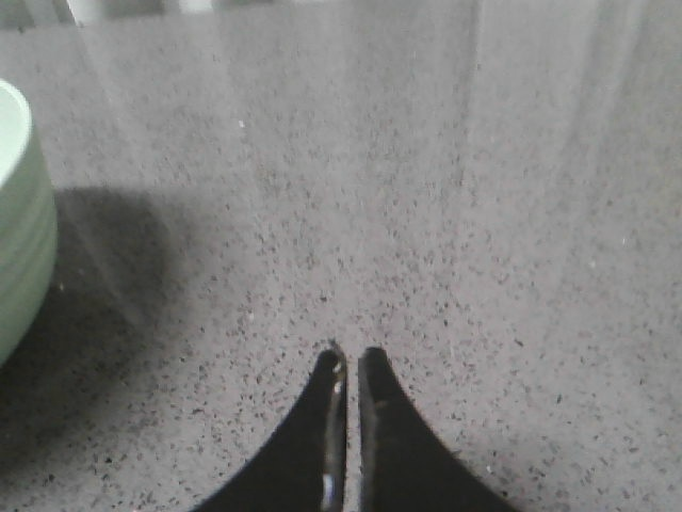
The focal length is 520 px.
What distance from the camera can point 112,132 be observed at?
1.261 ft

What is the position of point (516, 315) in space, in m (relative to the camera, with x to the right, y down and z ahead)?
(0.078, 0.032, 0.237)

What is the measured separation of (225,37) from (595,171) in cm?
36.0

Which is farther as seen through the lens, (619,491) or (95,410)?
(95,410)

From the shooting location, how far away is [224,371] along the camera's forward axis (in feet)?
0.745

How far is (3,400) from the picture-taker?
0.224m

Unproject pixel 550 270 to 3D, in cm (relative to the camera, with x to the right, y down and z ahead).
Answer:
(10.0, 1.2, 25.6)

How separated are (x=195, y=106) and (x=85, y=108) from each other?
0.291ft

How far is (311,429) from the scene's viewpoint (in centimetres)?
8.1

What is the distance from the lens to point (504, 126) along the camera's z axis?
352 millimetres

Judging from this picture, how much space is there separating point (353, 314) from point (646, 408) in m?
0.123

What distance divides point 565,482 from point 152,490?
0.148m

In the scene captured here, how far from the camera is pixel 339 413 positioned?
0.087m

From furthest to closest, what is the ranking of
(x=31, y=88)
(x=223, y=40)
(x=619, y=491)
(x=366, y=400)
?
(x=223, y=40) → (x=31, y=88) → (x=619, y=491) → (x=366, y=400)

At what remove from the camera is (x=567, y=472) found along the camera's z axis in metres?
0.186

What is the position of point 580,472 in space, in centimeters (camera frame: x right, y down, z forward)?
(8.3, 8.0, 18.6)

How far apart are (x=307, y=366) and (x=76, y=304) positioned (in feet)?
0.411

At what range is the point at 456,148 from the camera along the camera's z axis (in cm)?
33.7

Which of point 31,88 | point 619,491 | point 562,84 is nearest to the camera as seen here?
point 619,491

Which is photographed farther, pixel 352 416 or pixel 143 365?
pixel 143 365

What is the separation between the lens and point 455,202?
11.76 inches

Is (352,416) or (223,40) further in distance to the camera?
(223,40)

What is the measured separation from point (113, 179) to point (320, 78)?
0.181 metres
